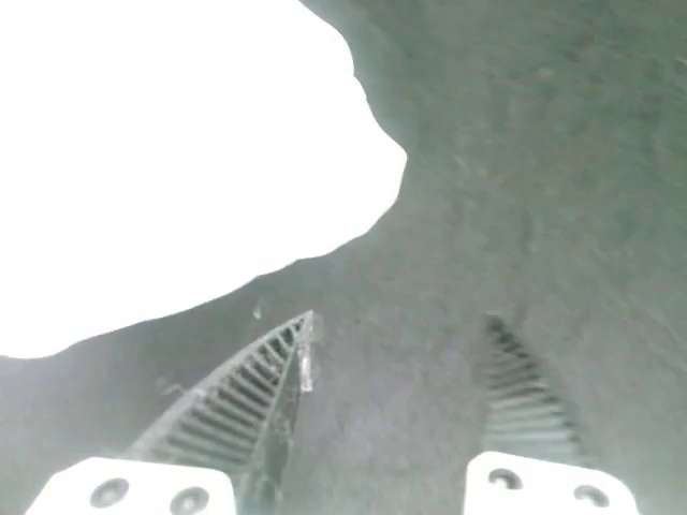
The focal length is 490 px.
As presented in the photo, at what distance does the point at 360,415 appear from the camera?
20.0cm

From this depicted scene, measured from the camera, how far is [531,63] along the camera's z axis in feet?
0.607

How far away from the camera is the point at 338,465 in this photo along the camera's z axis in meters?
0.202

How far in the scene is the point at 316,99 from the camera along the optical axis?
0.186 m

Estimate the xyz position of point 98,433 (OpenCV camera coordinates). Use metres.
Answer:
(-0.098, 0.075, 0.200)

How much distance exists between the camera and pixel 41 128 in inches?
7.29

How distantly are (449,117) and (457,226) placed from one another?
42 mm

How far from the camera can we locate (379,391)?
0.199 meters

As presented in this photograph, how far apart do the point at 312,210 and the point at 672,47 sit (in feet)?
0.493

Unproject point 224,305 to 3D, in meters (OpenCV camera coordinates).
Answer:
(-0.045, 0.022, 0.194)

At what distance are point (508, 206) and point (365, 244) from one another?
57 millimetres

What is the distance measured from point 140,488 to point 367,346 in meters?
0.130

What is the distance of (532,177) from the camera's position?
189 millimetres

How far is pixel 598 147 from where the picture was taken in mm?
188

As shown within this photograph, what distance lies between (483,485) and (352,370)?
125 mm

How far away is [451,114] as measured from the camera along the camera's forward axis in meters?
0.187

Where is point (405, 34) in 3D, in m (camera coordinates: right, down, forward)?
(0.025, -0.081, 0.184)

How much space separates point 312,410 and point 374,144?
11.0 centimetres
